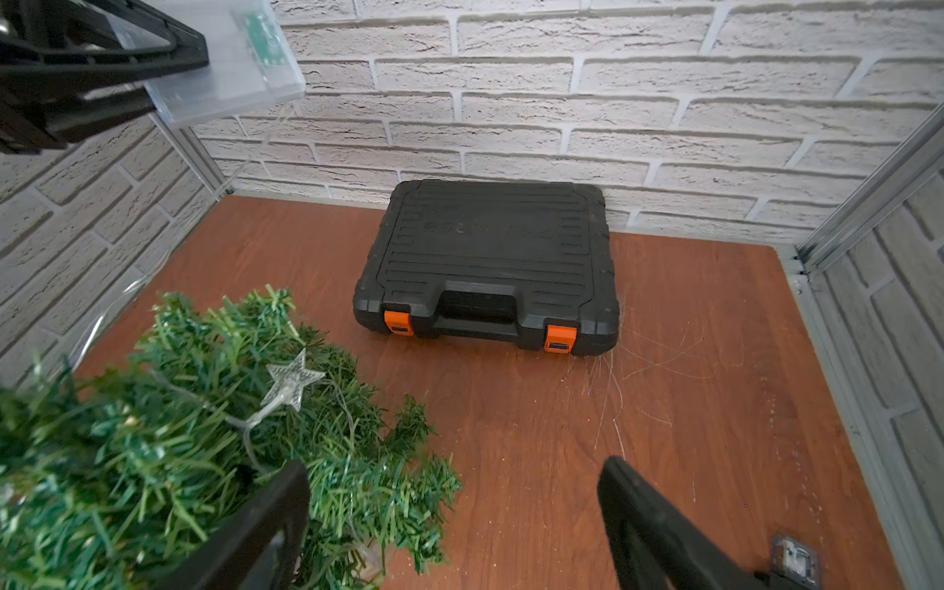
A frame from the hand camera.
The gap between the jaw tips and the ribbed black tool case at (x=489, y=261) is about 394 mm.
